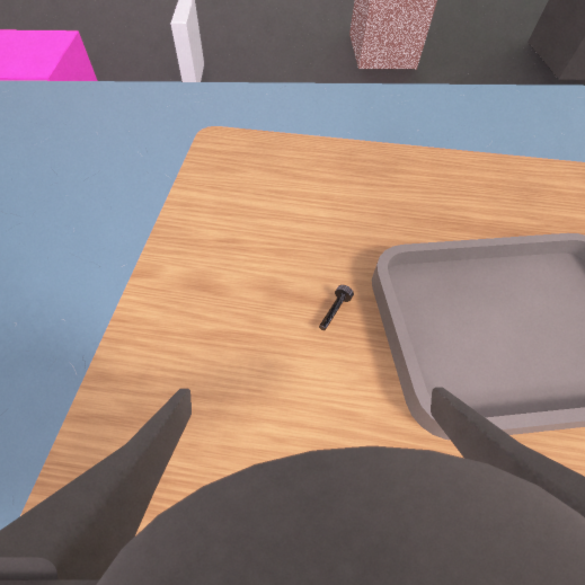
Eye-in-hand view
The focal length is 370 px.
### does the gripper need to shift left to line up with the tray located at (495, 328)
No.

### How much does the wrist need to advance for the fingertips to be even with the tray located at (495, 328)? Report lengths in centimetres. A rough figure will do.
9 cm.

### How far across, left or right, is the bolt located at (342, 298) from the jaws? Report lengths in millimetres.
Right 27 mm.

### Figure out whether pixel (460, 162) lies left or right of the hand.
Right.

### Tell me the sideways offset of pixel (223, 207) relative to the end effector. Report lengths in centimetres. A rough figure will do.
Left 6 cm.

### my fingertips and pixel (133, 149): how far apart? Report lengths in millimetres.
300 mm.

